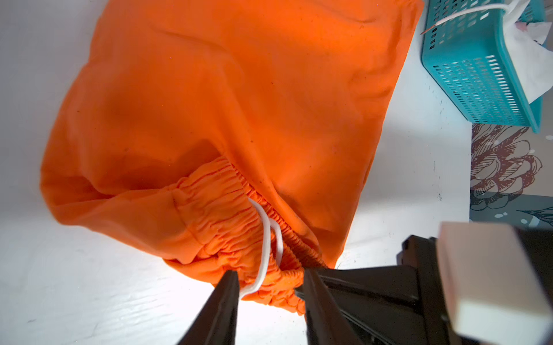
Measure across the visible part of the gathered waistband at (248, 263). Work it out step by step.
True size ≈ 12.5 cm
Endpoints: (173, 186), (294, 311)
Size in pixels = sqrt((294 - 173)^2 + (311 - 186)^2) = 174 px
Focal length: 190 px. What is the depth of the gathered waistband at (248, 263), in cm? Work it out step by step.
Depth = focal length * true size / size in pixels = 190 * 12.5 / 174 = 13.6 cm
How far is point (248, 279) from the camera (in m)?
0.133
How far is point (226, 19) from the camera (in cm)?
16.2
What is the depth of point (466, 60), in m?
0.300
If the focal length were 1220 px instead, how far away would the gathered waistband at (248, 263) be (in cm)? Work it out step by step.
Depth = focal length * true size / size in pixels = 1220 * 12.5 / 174 = 87.6 cm
